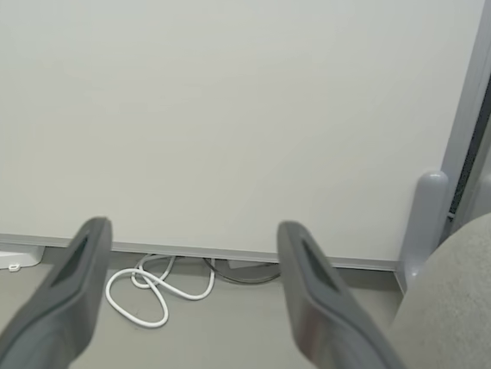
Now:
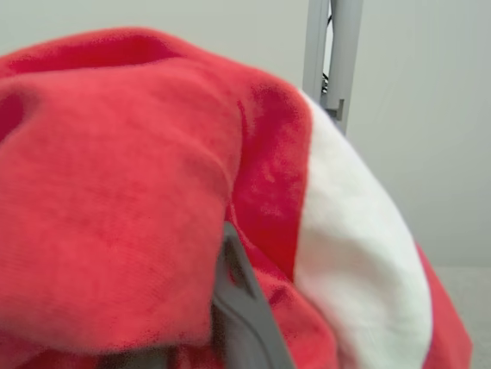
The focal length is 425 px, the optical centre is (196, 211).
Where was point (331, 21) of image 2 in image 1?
out of view
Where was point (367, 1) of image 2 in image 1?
out of view
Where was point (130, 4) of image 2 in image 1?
out of view
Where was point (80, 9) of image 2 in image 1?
out of view
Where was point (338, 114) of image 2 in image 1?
out of view
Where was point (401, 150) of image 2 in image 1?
out of view
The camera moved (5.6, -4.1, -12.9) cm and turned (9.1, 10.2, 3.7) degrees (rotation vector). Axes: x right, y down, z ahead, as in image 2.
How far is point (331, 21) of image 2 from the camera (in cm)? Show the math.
Match in image 1: out of view, so can't triangulate
Depth by eye ~ 63.1 cm
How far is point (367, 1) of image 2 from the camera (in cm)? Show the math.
Match in image 1: out of view, so can't triangulate
Depth by eye ~ 60.8 cm
